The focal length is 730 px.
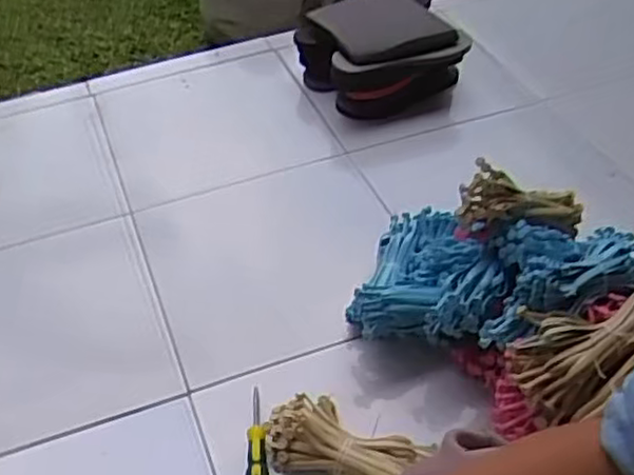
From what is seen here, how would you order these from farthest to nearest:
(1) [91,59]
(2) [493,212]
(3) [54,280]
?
1. (1) [91,59]
2. (3) [54,280]
3. (2) [493,212]

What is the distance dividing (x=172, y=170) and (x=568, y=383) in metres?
0.86

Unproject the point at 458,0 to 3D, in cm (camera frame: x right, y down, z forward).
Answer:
(28.7, -48.3, 154.4)

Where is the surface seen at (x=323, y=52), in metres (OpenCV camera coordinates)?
(0.010, -0.334, 1.345)

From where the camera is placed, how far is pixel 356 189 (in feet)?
4.38

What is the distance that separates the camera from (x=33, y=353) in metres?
1.34

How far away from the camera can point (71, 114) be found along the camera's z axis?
52.95 inches

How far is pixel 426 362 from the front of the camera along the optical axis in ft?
3.10

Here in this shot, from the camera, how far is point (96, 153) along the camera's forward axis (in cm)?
135.1

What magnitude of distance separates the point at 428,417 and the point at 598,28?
85.3cm

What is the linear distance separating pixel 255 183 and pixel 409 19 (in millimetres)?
455

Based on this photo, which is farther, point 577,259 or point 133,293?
point 133,293

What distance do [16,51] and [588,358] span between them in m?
1.81

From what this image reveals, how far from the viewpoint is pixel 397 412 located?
104.5 cm

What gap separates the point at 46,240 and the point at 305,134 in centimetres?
50.3

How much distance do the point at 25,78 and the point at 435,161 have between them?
1.23 meters

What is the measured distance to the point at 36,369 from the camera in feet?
4.49

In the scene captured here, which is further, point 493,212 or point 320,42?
point 320,42

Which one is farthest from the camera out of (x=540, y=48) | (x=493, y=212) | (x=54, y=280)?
(x=540, y=48)

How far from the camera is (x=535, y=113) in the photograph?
4.575 feet

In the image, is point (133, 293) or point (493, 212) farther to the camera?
point (133, 293)

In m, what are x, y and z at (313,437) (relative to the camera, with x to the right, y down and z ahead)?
(-0.004, 0.232, 0.838)

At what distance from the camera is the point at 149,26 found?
2142 millimetres
